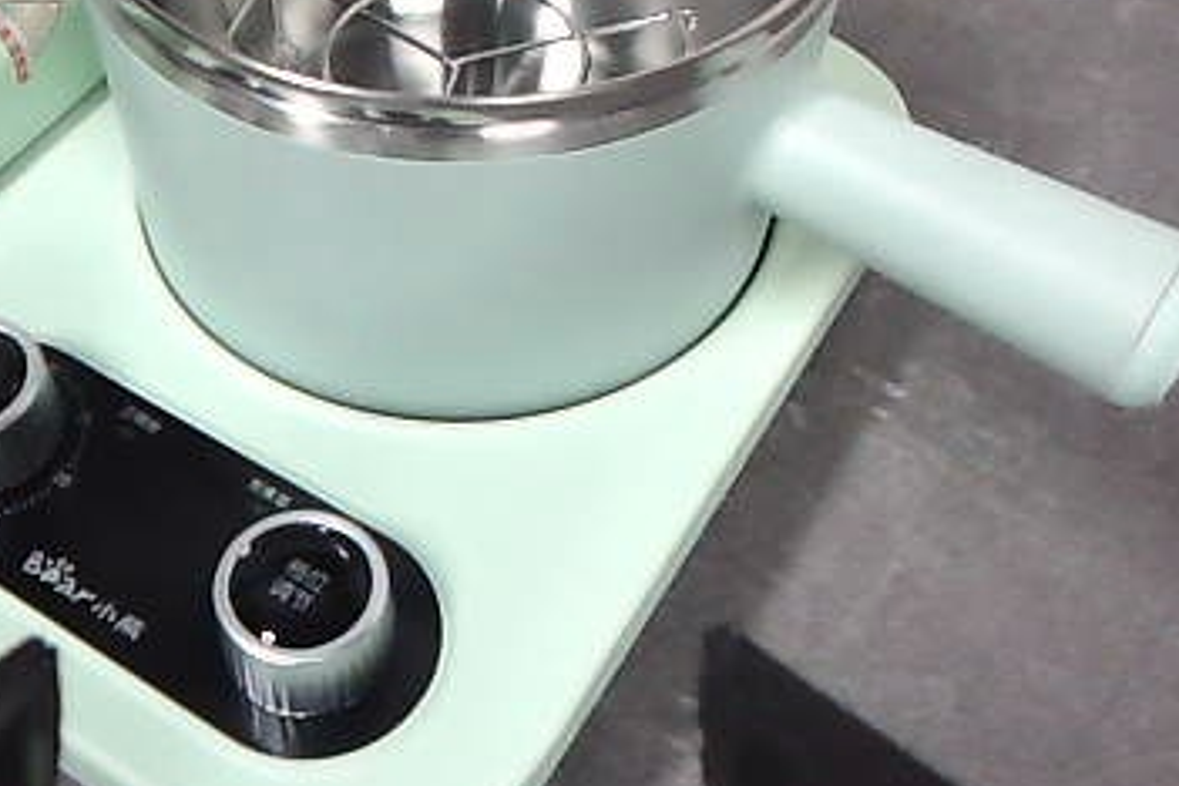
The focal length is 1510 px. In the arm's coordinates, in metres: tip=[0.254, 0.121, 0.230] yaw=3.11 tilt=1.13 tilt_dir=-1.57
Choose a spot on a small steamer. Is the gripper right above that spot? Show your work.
Small steamer: pixel (421, 243)
Spot straight below the gripper: below the picture
Offset right in the picture ≈ 0.002 m
Offset up in the picture ≈ 0.139 m
Picture right, in the arm's axes = (cos(yaw), sin(yaw)) = (cos(3.11), sin(3.11)) = (-1.000, 0.032)
Picture up, in the arm's axes = (-sin(yaw), cos(yaw)) = (-0.032, -1.000)
Move = offset right × picture right + offset up × picture up = 0.002 × (-1.000, 0.032) + 0.139 × (-0.032, -1.000) = (-0.006, -0.139) m
Goal = tip + move = (0.254, 0.121) + (-0.006, -0.139) = (0.248, -0.018) m
Distance to move = √((-0.006)² + (-0.139)²) = 0.139 m
Lined up (within 0.02 m)? 0.139 ≥ 0.02, so no
